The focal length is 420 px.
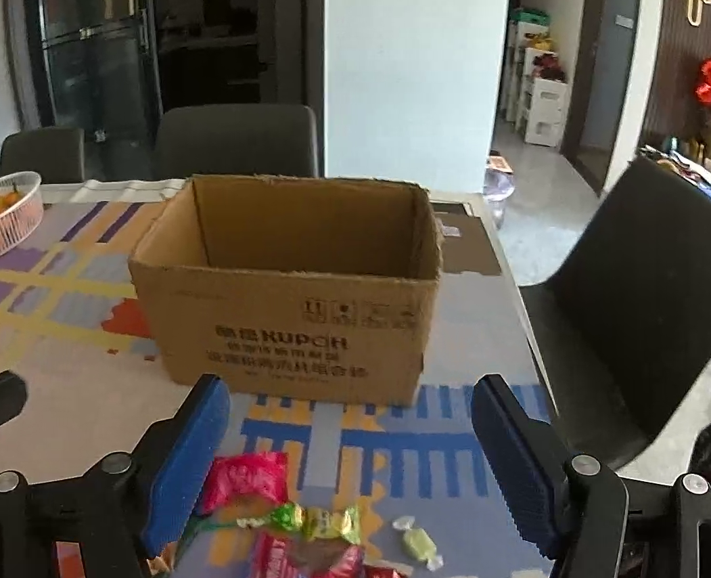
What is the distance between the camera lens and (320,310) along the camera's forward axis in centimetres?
29.3

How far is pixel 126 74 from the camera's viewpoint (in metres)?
1.441

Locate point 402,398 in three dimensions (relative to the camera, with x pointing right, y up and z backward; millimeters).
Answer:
(41, -97, -360)

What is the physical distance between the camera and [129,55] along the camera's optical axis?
54.36 inches

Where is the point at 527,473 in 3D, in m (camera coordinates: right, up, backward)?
(0.036, -0.039, -0.076)

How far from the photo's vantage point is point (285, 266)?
45.2 centimetres

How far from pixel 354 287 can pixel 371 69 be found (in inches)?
48.97

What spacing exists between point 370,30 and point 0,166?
1.222m

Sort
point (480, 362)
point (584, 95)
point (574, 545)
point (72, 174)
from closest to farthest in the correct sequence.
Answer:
point (574, 545) < point (480, 362) < point (72, 174) < point (584, 95)

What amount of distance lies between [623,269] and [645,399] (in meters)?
0.241

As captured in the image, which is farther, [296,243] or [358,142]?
[358,142]

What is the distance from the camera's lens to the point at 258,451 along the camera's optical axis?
0.331 metres

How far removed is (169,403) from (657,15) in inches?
107.70

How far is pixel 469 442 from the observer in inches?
13.40

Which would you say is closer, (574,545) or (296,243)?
(574,545)

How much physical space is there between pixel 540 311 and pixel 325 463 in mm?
658

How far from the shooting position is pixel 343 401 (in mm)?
369

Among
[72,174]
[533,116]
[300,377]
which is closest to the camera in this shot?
[300,377]

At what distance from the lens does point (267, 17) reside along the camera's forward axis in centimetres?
140.0

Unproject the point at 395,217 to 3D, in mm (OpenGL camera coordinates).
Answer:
(39, 70, -404)

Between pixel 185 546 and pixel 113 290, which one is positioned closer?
pixel 185 546

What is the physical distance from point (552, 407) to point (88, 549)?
401 mm

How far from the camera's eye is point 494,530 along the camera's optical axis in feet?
0.902
